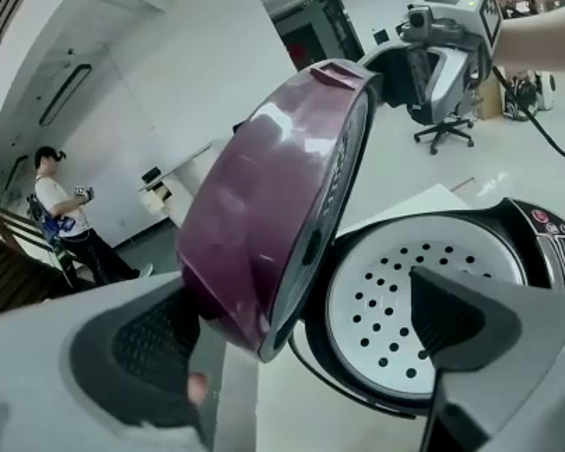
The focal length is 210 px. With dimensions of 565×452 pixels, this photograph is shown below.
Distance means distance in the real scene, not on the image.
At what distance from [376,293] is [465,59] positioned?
0.988 feet

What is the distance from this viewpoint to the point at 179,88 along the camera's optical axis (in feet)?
6.606

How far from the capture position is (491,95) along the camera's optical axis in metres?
1.268

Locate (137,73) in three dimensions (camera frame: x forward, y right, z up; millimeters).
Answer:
(1858, -1830, 1701)

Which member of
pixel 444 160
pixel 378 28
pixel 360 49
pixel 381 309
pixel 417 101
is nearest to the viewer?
pixel 417 101

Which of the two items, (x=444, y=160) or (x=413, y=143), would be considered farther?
(x=413, y=143)

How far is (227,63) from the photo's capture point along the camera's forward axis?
1.858 metres

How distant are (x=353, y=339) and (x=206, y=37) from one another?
2.745 metres

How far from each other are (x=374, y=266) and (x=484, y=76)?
11.41 inches

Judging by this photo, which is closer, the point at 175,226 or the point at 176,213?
the point at 176,213

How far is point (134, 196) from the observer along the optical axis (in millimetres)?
2930

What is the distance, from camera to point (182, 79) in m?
1.943

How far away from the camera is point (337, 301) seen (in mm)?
279

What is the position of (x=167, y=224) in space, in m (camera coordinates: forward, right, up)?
(3.263, -1.847, -0.042)

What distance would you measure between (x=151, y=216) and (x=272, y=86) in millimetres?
2687

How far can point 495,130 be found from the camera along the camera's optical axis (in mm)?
1298

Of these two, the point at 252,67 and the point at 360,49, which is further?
the point at 360,49

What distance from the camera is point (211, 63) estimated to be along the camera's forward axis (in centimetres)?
185.1

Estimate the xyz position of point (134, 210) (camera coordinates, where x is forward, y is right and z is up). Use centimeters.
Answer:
(309.4, -236.4, 13.6)

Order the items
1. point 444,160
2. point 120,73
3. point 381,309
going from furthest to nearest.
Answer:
point 120,73
point 444,160
point 381,309

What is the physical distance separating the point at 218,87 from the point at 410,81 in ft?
8.092

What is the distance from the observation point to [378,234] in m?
0.309

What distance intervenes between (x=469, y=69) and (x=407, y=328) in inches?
11.64
